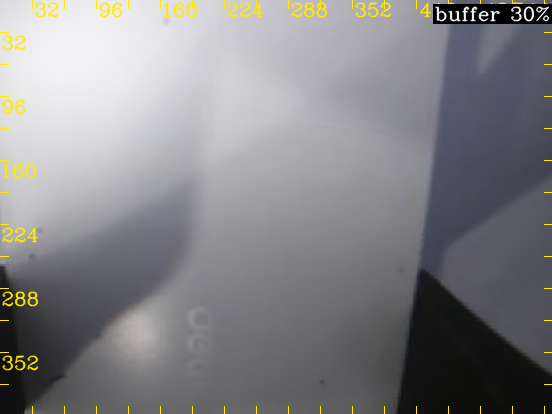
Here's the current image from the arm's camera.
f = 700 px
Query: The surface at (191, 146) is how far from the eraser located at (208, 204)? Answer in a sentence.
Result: Taking depth into account, the eraser located at (208, 204) and the surface at (191, 146) are 0.009 m apart.
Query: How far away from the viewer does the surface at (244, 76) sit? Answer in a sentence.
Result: The surface at (244, 76) has a depth from the camera of 0.092 m.
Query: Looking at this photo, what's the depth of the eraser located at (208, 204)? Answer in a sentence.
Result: Measured from the camera, the eraser located at (208, 204) is 0.099 m away.
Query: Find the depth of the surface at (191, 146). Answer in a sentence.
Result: The z-distance from the camera to the surface at (191, 146) is 0.095 m.
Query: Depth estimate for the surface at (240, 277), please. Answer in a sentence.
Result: Along the camera's viewing axis, the surface at (240, 277) is 0.104 m out.
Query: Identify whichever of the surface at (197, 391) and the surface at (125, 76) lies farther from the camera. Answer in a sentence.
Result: In terms of distance to the camera, between the surface at (197, 391) and the surface at (125, 76) the larger belongs to the surface at (197, 391).
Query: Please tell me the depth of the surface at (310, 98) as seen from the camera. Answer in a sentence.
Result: The surface at (310, 98) appears at a camera distance of 0.093 m.
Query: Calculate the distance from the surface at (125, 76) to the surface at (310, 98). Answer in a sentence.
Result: The distance separating the surface at (125, 76) and the surface at (310, 98) is roughly 0.025 m.
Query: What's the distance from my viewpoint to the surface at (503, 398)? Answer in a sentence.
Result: Looking through the camera, the surface at (503, 398) is about 0.082 m away.
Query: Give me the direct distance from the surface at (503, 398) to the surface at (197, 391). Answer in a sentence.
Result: The distance from the surface at (503, 398) to the surface at (197, 391) is 0.049 m.
